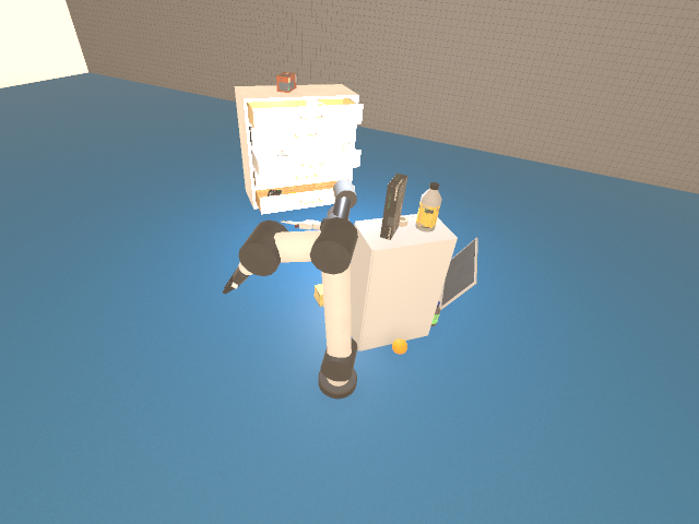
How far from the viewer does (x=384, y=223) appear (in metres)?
1.175

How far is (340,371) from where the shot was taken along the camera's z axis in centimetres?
119.6

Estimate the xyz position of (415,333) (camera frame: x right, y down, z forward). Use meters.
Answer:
(0.268, 0.290, 1.499)

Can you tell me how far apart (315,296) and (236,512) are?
855 mm

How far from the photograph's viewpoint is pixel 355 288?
1.366 meters

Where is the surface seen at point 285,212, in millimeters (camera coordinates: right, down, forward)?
(-386, -301, 2239)

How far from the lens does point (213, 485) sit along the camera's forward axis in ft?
3.403

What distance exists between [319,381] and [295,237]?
589mm

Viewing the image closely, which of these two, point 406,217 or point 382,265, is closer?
point 382,265

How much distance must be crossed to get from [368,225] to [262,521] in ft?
2.984

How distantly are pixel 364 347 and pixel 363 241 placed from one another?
1.509ft

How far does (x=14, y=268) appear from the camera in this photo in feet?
5.505

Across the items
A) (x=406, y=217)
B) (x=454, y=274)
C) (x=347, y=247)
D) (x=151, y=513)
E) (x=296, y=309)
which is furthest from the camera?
(x=454, y=274)

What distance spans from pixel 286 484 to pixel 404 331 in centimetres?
67.4

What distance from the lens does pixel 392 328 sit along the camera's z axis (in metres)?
1.425

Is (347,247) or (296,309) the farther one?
(296,309)

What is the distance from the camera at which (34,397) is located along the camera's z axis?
1.200 m

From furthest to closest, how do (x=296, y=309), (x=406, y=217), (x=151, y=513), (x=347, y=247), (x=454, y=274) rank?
(x=454, y=274)
(x=296, y=309)
(x=406, y=217)
(x=151, y=513)
(x=347, y=247)

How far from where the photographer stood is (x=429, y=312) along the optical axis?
56.88 inches

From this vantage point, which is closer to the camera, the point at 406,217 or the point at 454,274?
the point at 406,217

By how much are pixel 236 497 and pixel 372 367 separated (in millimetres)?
602

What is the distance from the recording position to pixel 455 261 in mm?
1828

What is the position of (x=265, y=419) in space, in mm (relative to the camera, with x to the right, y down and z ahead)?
(-271, 511, 1199)
